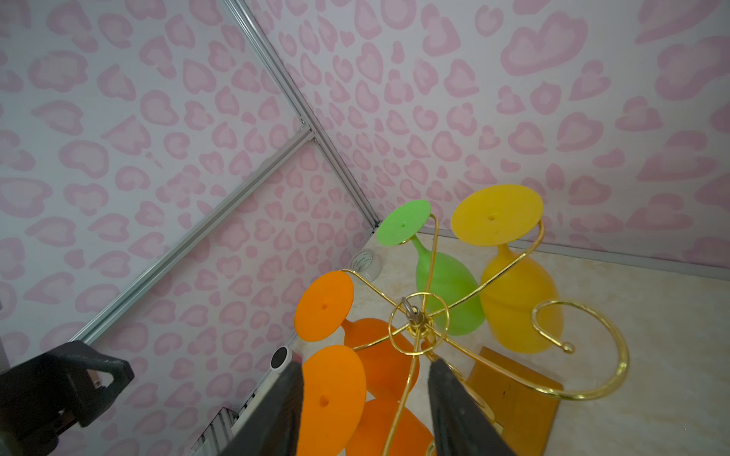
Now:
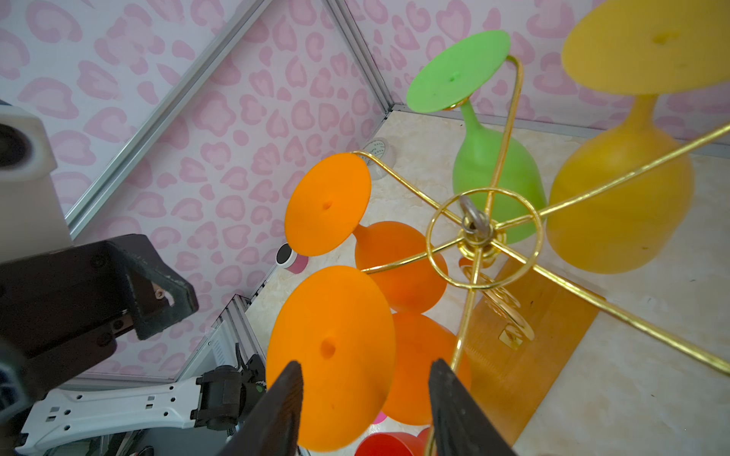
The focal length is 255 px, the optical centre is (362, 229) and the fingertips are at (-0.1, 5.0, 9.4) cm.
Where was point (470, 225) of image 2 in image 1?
[411, 315]
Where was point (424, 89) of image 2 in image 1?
[387, 230]
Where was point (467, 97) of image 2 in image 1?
[412, 236]
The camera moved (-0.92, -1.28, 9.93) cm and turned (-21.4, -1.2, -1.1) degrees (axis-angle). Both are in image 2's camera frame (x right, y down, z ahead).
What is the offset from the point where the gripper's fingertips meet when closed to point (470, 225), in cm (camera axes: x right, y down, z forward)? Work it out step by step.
Same point in image 1: (411, 315)
Lens distortion: small
Corrected for the turn = (411, 315) rotated by (21.4, 1.2, 1.1) degrees = (413, 218)
Disparity in x = 413 − 470 = -57 px
Pixels from centre = 413 − 362 = 51 px
Depth = (focal length × move right − pixels from centre × move ahead) / disparity = (255 × (-0.92) − 51 × 9.93) / (-57) = (-234.6 − 506.43) / (-57) = -741.03 / (-57) = 13.0 cm
Right of the camera = (x − centre x) × depth / focal length = (470 − 362) × 13.0 / 255 = 5.5 cm
Down from the camera = (y − centre y) × depth / focal length = (225 − 229) × 13.0 / 255 = -0.2 cm
From the fingertips = (right, down, depth) − fingertips = (5.5, -0.2, 13.0) − (-0.1, 5.0, 9.4) = (5.6, -5.2, 3.6) cm
Would the fingertips close on that exact spot? no
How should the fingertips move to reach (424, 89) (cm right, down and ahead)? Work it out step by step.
Same point in image 1: (387, 230)
Lens distortion: small, but non-square pixels can throw off triangulation
Depth ≈ 20.3 cm
Right of the camera ≈ 4.9 cm
Down from the camera ≈ -10.4 cm
From the fingertips = (right, down, depth) − fingertips = (4.9, -10.4, 20.3) − (-0.1, 5.0, 9.4) = (5.0, -15.4, 10.9) cm
Would the fingertips close on that exact spot? no
